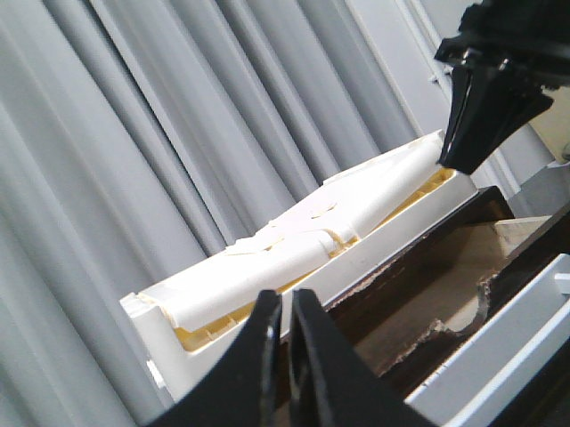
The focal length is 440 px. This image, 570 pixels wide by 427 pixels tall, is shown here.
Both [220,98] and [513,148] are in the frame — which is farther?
[513,148]

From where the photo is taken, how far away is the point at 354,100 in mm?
1082

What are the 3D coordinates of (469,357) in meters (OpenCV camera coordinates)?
(0.111, 0.098, 0.268)

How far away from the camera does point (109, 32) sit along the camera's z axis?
84.4cm

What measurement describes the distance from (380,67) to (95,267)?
0.804 meters

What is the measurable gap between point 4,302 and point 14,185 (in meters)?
0.190

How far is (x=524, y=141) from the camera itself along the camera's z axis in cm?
118.8

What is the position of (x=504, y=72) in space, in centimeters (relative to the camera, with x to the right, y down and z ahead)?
(13.1, -7.4, 26.5)

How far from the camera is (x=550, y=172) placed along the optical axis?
113.9 centimetres

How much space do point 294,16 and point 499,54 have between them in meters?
0.856

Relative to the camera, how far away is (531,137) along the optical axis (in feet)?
3.923

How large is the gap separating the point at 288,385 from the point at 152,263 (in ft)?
2.286

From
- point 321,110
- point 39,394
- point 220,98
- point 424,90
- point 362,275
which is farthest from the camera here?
point 424,90

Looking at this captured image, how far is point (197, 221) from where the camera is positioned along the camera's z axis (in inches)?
32.83

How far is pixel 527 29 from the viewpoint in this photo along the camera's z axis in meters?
0.257

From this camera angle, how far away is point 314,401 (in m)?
0.070

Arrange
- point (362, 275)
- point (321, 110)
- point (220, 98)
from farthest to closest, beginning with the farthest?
point (321, 110) > point (220, 98) > point (362, 275)

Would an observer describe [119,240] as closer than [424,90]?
Yes

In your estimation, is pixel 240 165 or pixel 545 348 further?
pixel 240 165

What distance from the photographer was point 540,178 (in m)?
1.134

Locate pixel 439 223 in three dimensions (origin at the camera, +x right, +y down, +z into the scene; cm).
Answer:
(14.0, 2.6, 40.1)

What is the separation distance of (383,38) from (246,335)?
115.9 cm

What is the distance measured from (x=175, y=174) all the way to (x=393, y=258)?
551 millimetres
